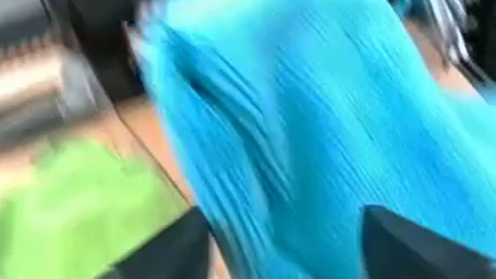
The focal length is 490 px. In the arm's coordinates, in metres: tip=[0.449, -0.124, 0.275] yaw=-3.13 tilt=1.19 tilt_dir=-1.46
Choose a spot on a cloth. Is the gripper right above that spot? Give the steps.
Cloth: pixel (358, 179)
Spot straight below the gripper: (294, 261)
Gap right in the image ≈ 0.019 m
Gap up in the image ≈ 0.020 m
Image right, in the arm's axes = (cos(yaw), sin(yaw)) = (cos(-3.13), sin(-3.13)) = (-1.000, -0.012)
Image up, in the arm's axes = (-sin(yaw), cos(yaw)) = (0.012, -1.000)
Move = gap right * image right + gap up * image up = 0.019 * (-1.000, -0.012) + 0.020 * (0.012, -1.000) = (-0.019, -0.020) m
New position = tip + move = (0.449, -0.124) + (-0.019, -0.020) = (0.430, -0.144) m
Length of the move = sqrt((-0.019)^2 + (-0.020)^2) = 0.028 m
Lined up (within 0.02 m)? 0.028 >= 0.02, so no
